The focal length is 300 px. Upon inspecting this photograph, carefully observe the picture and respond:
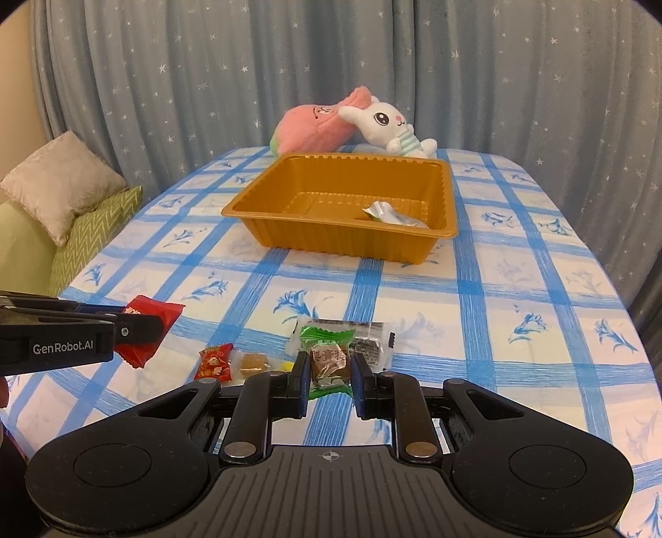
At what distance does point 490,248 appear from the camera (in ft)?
1.197

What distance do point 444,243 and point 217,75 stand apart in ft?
2.700

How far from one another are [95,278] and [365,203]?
442 millimetres

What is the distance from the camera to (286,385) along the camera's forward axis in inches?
3.74

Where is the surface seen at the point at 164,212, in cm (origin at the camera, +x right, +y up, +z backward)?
(-31.8, 14.2, -52.0)

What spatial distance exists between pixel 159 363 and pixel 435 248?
1.120ft

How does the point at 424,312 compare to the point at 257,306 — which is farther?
the point at 257,306

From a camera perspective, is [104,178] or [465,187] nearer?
[465,187]

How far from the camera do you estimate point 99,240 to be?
29.64 inches

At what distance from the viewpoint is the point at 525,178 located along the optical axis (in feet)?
1.816

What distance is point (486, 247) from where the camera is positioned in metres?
0.366

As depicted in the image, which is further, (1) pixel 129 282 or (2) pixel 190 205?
(2) pixel 190 205

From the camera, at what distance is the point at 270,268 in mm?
363

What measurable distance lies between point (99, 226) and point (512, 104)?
1.260m

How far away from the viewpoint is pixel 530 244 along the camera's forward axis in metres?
0.364

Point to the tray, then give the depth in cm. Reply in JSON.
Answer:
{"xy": [265, 232], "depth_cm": 36.9}

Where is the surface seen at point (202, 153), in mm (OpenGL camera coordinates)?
(-434, 450, -917)

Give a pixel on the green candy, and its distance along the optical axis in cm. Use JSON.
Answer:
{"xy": [329, 359], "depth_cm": 13.3}

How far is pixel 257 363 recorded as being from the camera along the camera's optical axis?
9.77 inches
